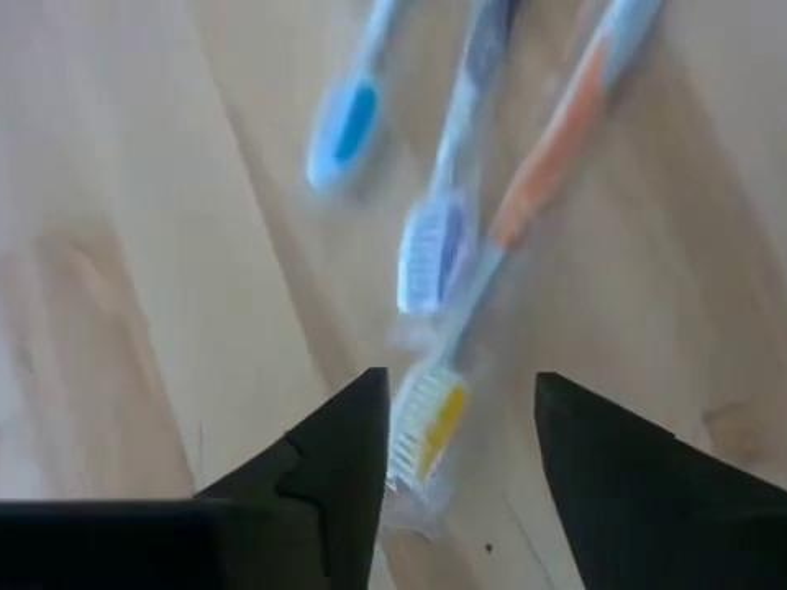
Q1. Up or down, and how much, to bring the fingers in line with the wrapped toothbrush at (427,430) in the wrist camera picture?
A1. Just 3.4 centimetres down.

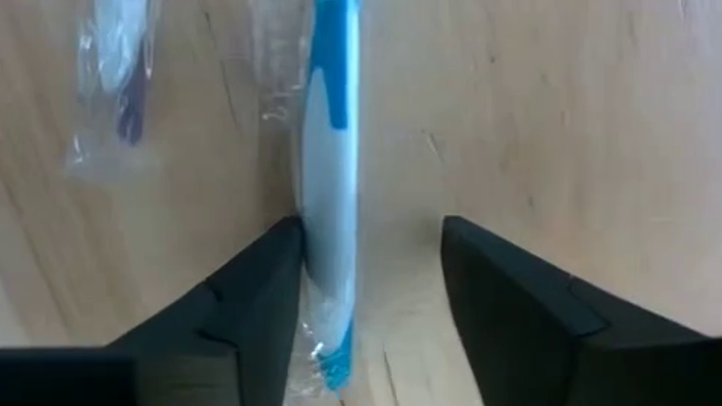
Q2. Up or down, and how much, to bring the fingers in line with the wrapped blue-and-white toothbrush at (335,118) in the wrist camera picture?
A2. Just 3.1 centimetres up.

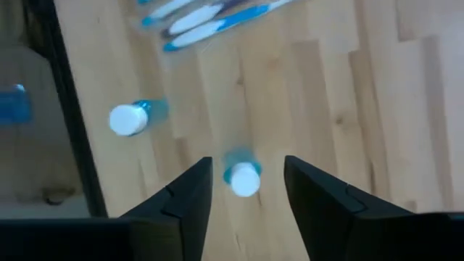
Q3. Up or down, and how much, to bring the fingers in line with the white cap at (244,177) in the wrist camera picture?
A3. Just 4.5 centimetres down.

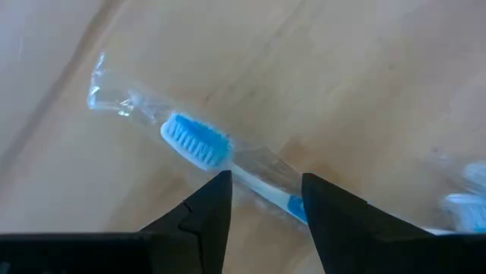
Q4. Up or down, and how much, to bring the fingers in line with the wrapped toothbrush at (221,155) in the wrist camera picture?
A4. Just 1.1 centimetres up.

